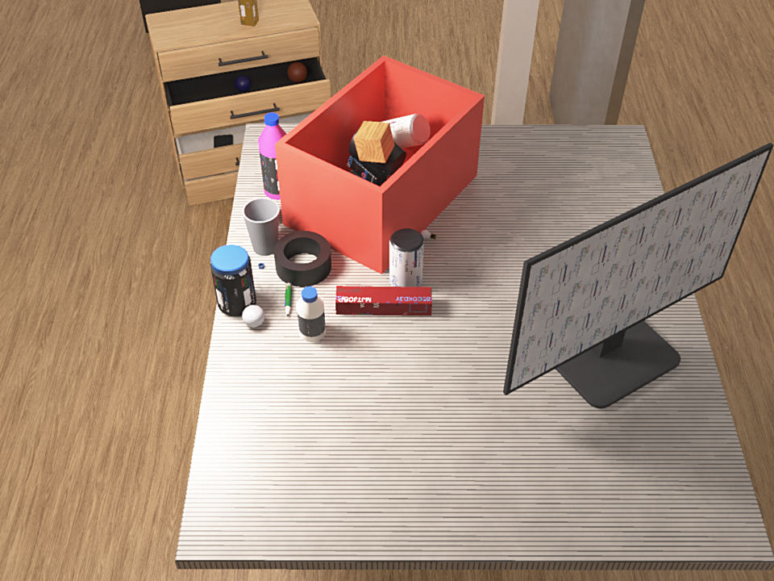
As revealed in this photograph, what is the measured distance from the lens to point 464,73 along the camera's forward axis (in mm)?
3805

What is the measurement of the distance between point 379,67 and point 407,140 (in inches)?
7.19

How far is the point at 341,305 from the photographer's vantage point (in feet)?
6.053

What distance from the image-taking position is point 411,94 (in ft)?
6.881

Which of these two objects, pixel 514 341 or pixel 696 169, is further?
pixel 696 169

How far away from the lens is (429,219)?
79.86 inches

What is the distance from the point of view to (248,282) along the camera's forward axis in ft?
5.942

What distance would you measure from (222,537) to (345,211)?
0.680 meters

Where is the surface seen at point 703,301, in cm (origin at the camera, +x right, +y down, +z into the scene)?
(99.5, 3.4, 296.9)

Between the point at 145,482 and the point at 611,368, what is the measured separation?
53.23 inches

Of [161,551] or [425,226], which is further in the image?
[161,551]

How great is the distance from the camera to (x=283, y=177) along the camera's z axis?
6.344ft

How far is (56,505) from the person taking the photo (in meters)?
2.468

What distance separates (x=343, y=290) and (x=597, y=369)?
0.510 meters

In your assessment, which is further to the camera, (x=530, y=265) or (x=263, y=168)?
(x=263, y=168)

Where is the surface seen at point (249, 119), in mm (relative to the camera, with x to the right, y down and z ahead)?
(-440, -546, 3024)

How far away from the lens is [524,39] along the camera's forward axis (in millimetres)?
3145
